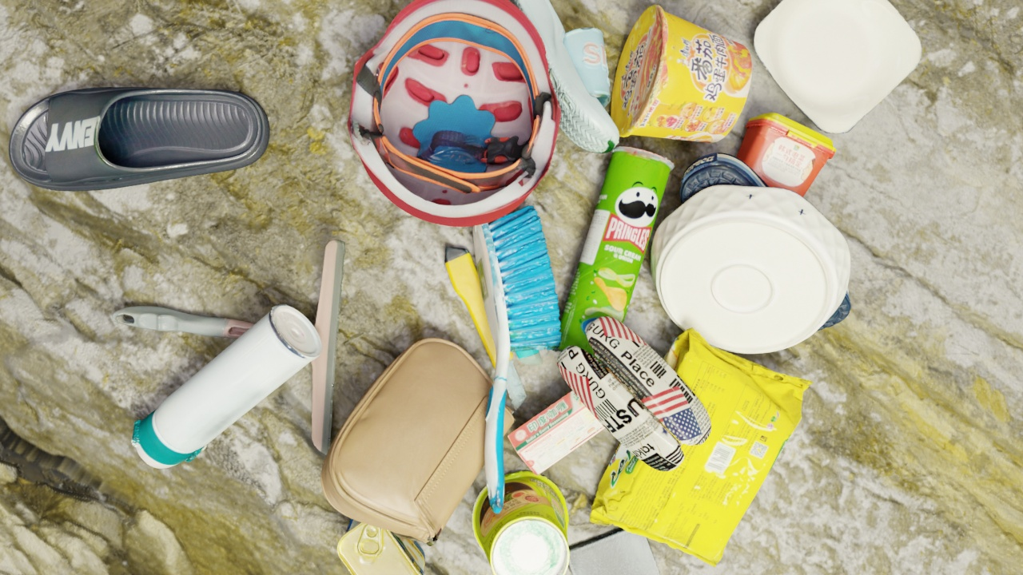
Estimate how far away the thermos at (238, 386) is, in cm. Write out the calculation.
Opposite edges: (142, 460), (309, 320)
Actual size parallel to the image plane ≈ 22.8 cm
Size in the image = √((309 − 142)² + (460 − 320)²) = 218 px
Focal length ≈ 730 px
Distance from the camera = focal length × actual size ÷ size in the image = 730 × 22.8 ÷ 218 = 76.3 cm
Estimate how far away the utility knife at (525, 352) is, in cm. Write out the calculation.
Opposite edges: (497, 220), (529, 363)
Actual size parallel to the image plane ≈ 16.7 cm
Size in the image = √((529 − 497)² + (363 − 220)²) = 147 px
Distance from the camera = focal length × actual size ÷ size in the image = 730 × 16.7 ÷ 147 = 82.9 cm
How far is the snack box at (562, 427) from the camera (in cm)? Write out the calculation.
Opposite edges: (519, 458), (590, 410)
Actual size parallel to the image plane ≈ 9.5 cm
Size in the image = √((590 − 519)² + (458 − 410)²) = 86 px
Distance from the camera = focal length × actual size ÷ size in the image = 730 × 9.5 ÷ 86 = 80.6 cm
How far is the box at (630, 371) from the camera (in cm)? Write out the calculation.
Opposite edges: (585, 322), (700, 444)
Actual size parallel to the image plane ≈ 17.2 cm
Size in the image = √((700 − 585)² + (444 − 322)²) = 168 px
Distance from the camera = focal length × actual size ÷ size in the image = 730 × 17.2 ÷ 168 = 74.7 cm
